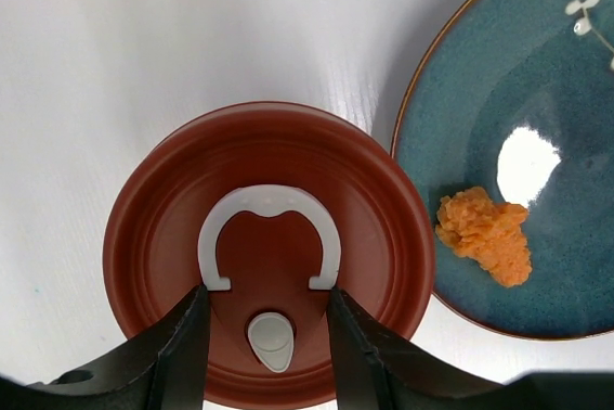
**Relative distance to fingertips: is the round teal plate at [511, 111] or the small white button at [271, 333] closer?**
The small white button

**How far away along the pointing direction is the dark red lid at [247, 144] from the gripper fingertips? Round it.**
3 centimetres

**Is the arm lined up on the dark red lid at [247, 144], give or take 3 centimetres? Yes or no?**
No

